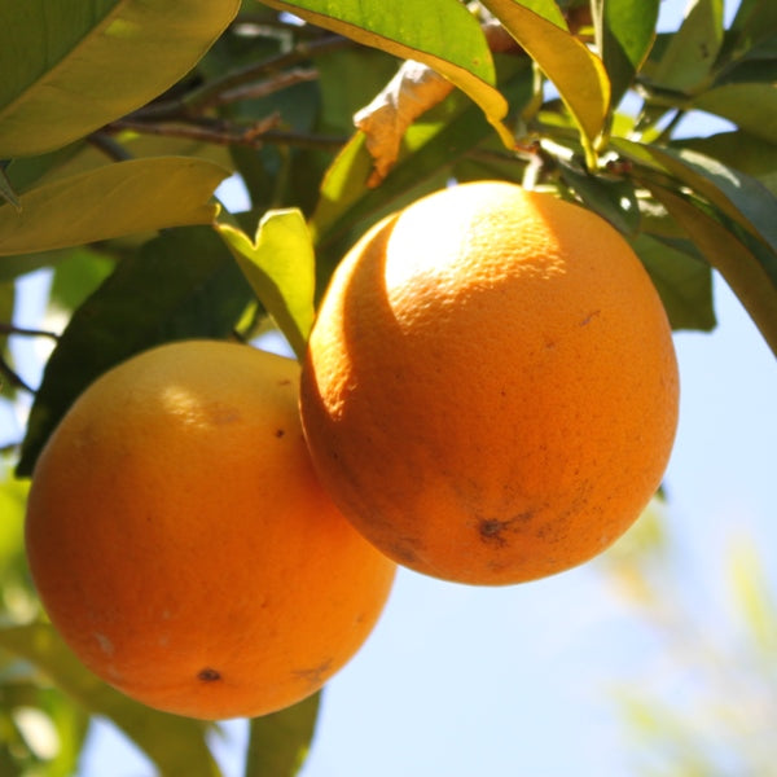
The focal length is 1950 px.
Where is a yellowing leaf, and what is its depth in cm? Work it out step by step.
Position in the image: (279, 270)
Edge pixels: (262, 219), (303, 352)
Apparent size = √((303 − 262)² + (352 − 219)²) = 139 px
Physical size ≈ 2.8 cm
Distance from the camera = focal length × physical size / apparent size = 1950 × 2.8 / 139 = 39.3 cm
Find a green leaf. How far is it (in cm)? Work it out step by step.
Position in the image: (139, 320)
Edge pixels: (17, 468), (224, 247)
Apparent size = √((224 − 17)² + (468 − 247)²) = 303 px
Physical size ≈ 7.1 cm
Distance from the camera = focal length × physical size / apparent size = 1950 × 7.1 / 303 = 45.7 cm
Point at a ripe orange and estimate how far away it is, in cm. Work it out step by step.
Position in the image: (491, 383)
Edge pixels: (483, 582), (495, 181)
Apparent size = √((495 − 483)² + (582 − 181)²) = 401 px
Physical size ≈ 7.2 cm
Distance from the camera = focal length × physical size / apparent size = 1950 × 7.2 / 401 = 35.0 cm
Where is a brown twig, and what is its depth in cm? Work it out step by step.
Position in the image: (229, 132)
Edge pixels: (105, 127), (346, 140)
Apparent size = √((346 − 105)² + (140 − 127)²) = 241 px
Physical size ≈ 5.9 cm
Distance from the camera = focal length × physical size / apparent size = 1950 × 5.9 / 241 = 47.7 cm
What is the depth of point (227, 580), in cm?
37.7
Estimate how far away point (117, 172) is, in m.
0.37
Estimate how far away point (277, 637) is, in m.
0.39
